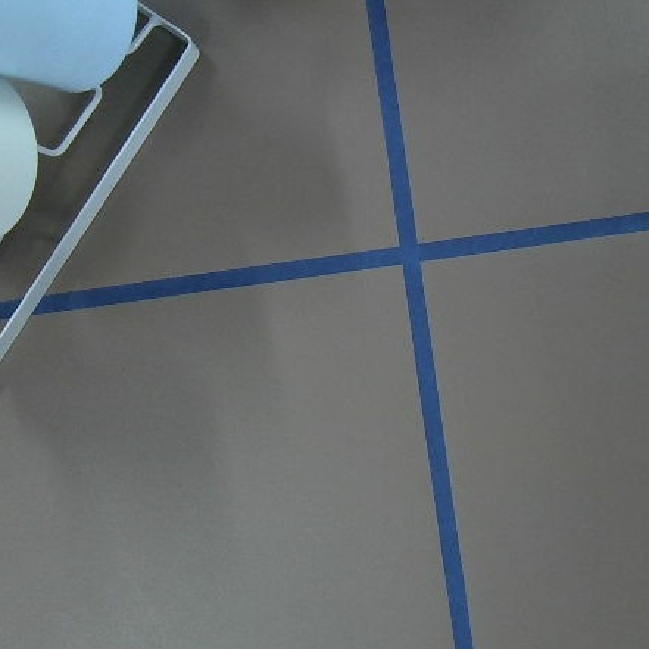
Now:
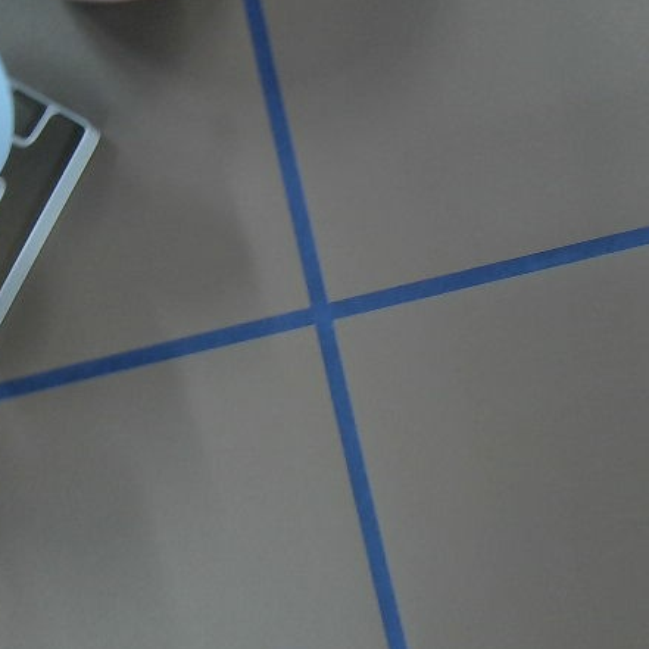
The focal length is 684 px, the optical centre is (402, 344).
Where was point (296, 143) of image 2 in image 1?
[400, 78]
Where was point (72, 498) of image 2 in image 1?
[142, 415]
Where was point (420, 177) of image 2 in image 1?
[522, 125]
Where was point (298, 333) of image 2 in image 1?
[385, 271]
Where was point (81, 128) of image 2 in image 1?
[183, 43]
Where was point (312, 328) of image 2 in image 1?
[399, 268]
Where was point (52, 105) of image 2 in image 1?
[154, 16]
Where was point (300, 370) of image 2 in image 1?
[383, 309]
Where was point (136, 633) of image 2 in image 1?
[194, 555]
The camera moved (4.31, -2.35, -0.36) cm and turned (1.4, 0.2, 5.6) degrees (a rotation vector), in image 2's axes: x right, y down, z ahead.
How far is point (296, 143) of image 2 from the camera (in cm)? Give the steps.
Same point in image 1: (400, 78)
Lens distortion: small
Corrected for the turn = (400, 78) rotated by (-1.4, -0.2, -5.6) degrees = (373, 99)
Parallax in x = 373 - 296 = 77 px
Pixels from centre = 373 - 402 = -29 px
Depth = (focal length * move right - pixels from centre * move ahead) / parallax = (684 * 4.31 - (-29) * (-0.36)) / 77 = (2948.04 - 10.44) / 77 = 2937.6 / 77 = 38.2 cm
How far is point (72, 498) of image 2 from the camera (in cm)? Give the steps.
Same point in image 1: (142, 415)
Lens distortion: small
Corrected for the turn = (142, 415) rotated by (-1.4, -0.2, -5.6) degrees = (147, 457)
Parallax in x = 147 - 72 = 75 px
Pixels from centre = 147 - 402 = -255 px
Depth = (focal length * move right - pixels from centre * move ahead) / parallax = (684 * 4.31 - (-255) * (-0.36)) / 75 = (2948.04 - 91.8) / 75 = 2856.24 / 75 = 38.1 cm
